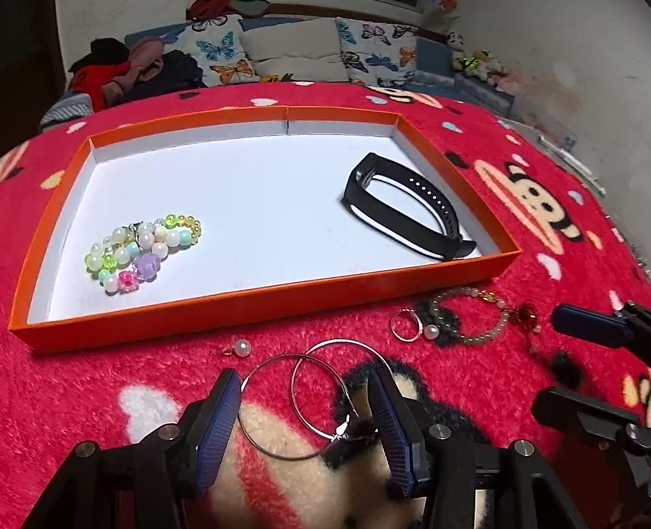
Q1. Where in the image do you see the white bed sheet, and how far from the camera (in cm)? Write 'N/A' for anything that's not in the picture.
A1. N/A

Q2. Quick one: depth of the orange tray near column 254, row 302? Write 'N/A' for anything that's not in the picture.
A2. roughly 12.5 cm

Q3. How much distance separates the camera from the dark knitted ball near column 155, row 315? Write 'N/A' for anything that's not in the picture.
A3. N/A

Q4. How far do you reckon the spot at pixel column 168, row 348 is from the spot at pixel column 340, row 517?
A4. roughly 11.0 cm

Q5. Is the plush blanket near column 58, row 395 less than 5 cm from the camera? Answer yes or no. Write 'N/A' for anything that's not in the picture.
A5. no

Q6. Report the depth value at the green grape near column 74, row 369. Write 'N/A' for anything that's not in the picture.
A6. N/A

